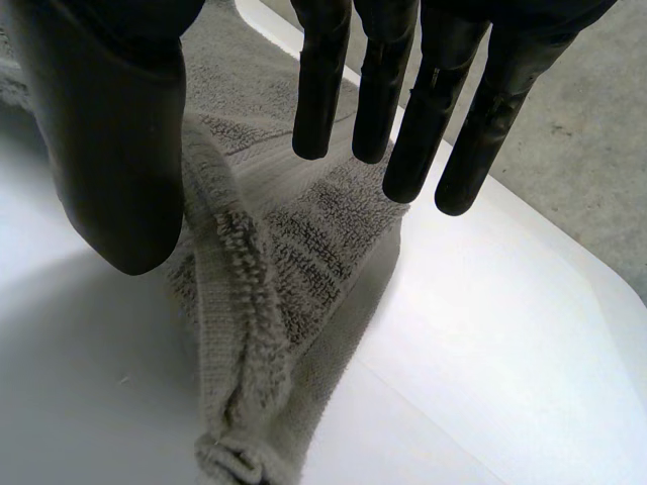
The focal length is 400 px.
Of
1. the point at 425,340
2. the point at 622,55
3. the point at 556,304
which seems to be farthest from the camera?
the point at 622,55

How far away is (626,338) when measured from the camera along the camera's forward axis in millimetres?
373

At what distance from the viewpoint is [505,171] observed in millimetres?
613

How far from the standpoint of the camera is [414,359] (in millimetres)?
188

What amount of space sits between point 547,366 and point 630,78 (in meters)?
0.473

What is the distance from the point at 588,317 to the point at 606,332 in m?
0.019

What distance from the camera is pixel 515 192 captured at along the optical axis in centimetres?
61.9

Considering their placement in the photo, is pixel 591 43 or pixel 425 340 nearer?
pixel 425 340

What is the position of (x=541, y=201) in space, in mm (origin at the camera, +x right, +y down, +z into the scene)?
(340, -58, 608)

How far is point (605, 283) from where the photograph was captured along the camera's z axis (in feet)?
1.643

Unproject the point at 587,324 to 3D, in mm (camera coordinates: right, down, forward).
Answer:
(230, 74, 339)

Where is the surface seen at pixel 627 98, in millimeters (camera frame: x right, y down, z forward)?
(408, -187, 524)

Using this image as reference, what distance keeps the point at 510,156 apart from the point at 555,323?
373 mm

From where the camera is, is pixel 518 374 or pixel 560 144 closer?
pixel 518 374

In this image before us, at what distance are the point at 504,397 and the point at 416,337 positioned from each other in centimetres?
5.8

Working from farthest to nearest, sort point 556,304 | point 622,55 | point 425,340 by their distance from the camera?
point 622,55 > point 556,304 > point 425,340

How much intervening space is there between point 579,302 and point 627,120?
321 millimetres

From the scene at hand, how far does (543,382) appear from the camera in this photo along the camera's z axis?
23.4 centimetres

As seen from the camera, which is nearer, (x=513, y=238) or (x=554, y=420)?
(x=554, y=420)

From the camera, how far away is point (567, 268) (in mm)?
444

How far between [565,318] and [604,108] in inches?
14.80

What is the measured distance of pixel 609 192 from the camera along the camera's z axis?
569mm

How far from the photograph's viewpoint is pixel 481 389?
200 mm
